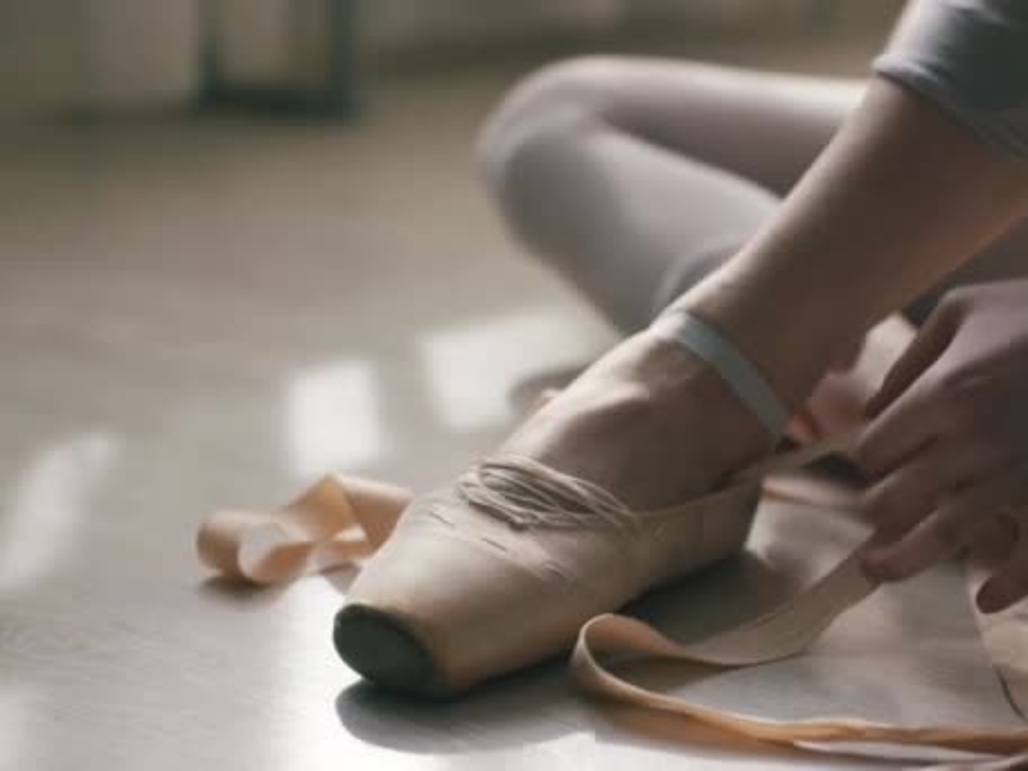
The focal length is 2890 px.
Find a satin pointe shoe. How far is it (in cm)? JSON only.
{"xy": [533, 557], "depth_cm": 109.1}
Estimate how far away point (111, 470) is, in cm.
132.8
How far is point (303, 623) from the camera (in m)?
1.14
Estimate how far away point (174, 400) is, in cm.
144.7
